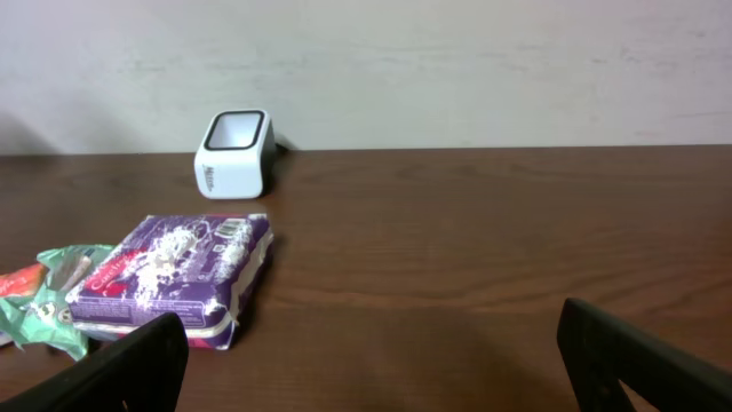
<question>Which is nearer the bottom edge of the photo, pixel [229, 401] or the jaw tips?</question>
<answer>pixel [229, 401]</answer>
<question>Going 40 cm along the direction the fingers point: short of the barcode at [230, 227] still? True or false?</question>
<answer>false</answer>
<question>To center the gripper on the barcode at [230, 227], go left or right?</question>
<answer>left</answer>
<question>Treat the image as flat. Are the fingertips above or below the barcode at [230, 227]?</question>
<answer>below</answer>
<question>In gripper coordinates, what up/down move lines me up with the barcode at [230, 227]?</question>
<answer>down 8.8 cm</answer>
